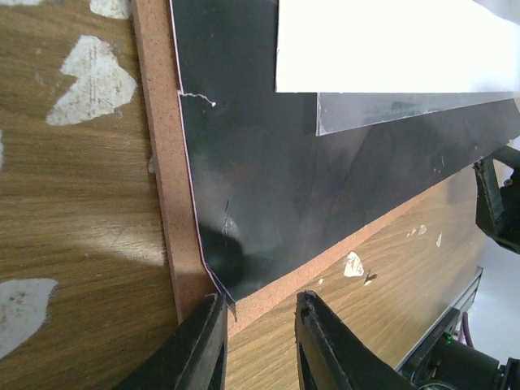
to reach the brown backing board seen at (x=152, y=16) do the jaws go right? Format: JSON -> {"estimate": false}
